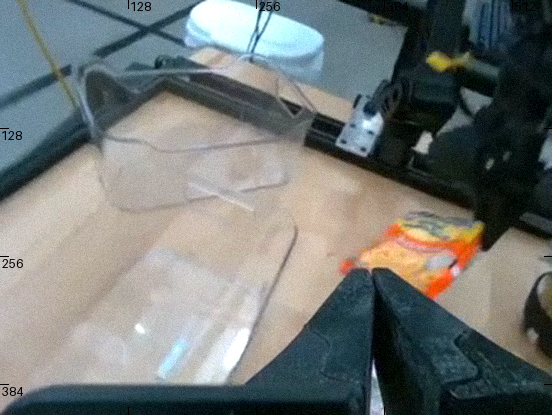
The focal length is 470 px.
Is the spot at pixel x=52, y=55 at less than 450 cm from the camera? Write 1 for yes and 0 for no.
1
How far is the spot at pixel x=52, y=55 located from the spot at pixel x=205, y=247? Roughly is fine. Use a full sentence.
As the crow flies, the spot at pixel x=52, y=55 to the spot at pixel x=205, y=247 is 218 cm.
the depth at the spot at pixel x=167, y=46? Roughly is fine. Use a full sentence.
Relative to the camera, the spot at pixel x=167, y=46 sits at a depth of 260 cm.
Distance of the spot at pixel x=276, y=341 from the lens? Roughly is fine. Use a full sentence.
In camera coordinates, the spot at pixel x=276, y=341 has a depth of 45 cm.
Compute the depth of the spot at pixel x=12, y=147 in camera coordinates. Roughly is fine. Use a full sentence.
From the lens, the spot at pixel x=12, y=147 is about 180 cm away.
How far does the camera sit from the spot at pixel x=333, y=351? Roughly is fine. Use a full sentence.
The camera is separated from the spot at pixel x=333, y=351 by 7 cm.
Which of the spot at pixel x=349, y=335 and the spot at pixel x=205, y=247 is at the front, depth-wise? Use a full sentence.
Measured from the camera, the closer of the spot at pixel x=349, y=335 and the spot at pixel x=205, y=247 is the spot at pixel x=349, y=335.
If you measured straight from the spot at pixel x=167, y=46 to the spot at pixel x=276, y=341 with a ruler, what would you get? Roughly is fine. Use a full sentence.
Between the spot at pixel x=167, y=46 and the spot at pixel x=276, y=341, the distance is 245 cm.
